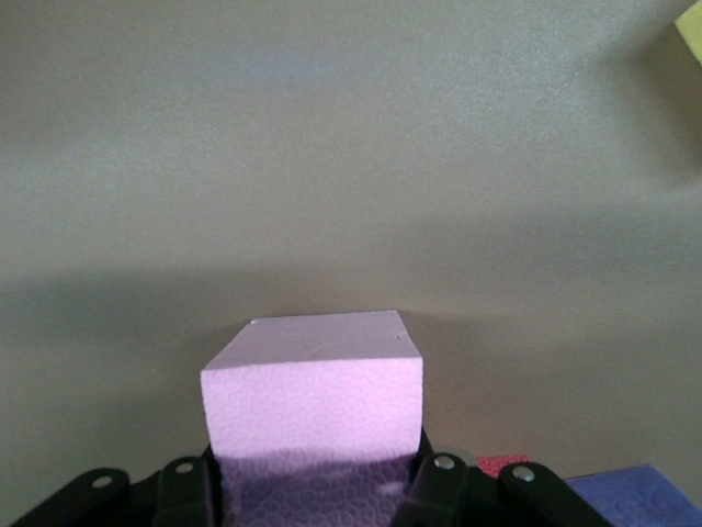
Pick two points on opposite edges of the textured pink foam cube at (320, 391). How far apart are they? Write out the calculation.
Physical size ≈ 5.8 cm
Edges: (204, 400), (421, 385)
Size in pixels = √((421 − 204)² + (400 − 385)²) = 218 px
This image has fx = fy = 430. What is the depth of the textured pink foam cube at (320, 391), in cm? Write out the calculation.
Depth = focal length × physical size ÷ size in pixels = 430 × 5.8 ÷ 218 = 11.4 cm
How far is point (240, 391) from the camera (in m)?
0.112
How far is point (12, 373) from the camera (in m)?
0.188
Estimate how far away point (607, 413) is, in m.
0.188
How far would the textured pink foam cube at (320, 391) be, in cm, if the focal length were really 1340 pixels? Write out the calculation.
Depth = focal length × physical size ÷ size in pixels = 1340 × 5.8 ÷ 218 = 35.7 cm
